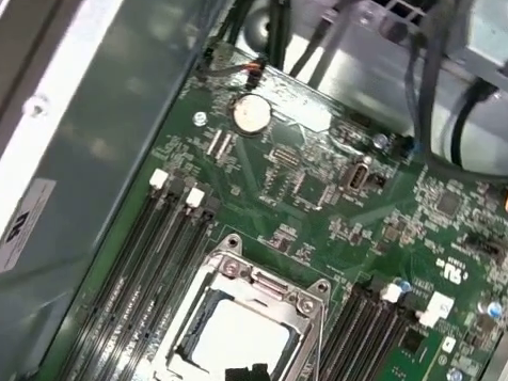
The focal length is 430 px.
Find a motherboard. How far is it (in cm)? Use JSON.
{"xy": [284, 236], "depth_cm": 23.4}
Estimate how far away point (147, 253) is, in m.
0.226
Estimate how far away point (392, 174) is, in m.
0.237
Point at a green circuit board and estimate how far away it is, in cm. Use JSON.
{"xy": [431, 233], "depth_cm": 23.9}
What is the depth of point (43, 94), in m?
0.080
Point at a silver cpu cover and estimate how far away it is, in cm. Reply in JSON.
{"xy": [241, 316], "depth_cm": 22.5}
